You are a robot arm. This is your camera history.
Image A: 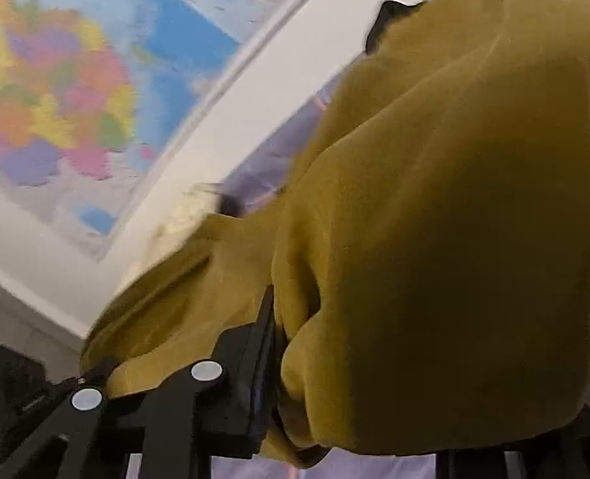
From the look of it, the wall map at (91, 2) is 393 mm from the camera.
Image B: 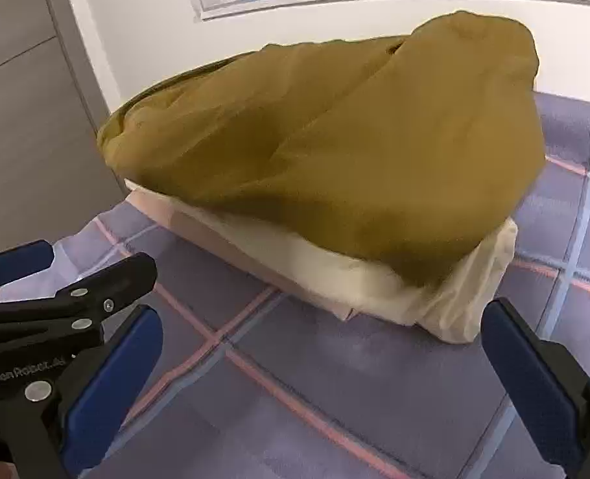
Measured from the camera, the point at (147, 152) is 280 mm away.
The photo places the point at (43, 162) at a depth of 1069 mm.
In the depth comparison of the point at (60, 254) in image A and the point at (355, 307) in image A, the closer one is the point at (355, 307) in image A.
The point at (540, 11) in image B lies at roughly 232 mm from the camera.
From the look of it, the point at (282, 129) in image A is 488 mm from the camera.
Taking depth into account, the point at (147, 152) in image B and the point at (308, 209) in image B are 159 mm apart.
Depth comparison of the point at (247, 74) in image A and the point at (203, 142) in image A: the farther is the point at (203, 142) in image A.
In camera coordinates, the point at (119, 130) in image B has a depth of 396 mm.
